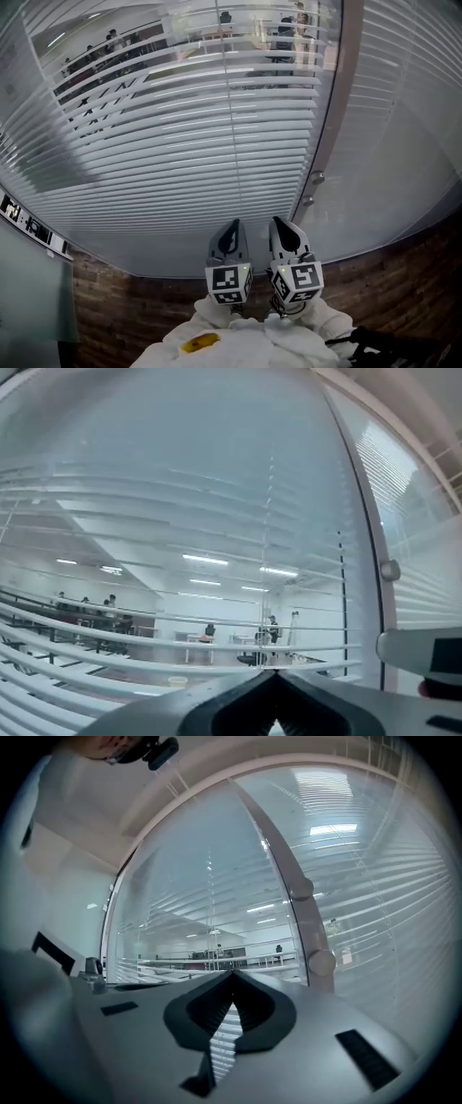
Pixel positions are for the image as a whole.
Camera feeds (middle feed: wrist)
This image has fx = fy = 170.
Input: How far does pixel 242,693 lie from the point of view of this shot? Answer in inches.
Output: 2.5 inches.
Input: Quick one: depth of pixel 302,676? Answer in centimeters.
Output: 7.5 centimeters.
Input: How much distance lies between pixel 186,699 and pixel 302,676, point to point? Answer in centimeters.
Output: 6.3 centimeters.
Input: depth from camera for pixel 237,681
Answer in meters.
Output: 0.074 meters.
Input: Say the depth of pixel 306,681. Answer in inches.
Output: 2.7 inches.
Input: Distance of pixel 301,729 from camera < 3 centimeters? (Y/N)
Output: N.
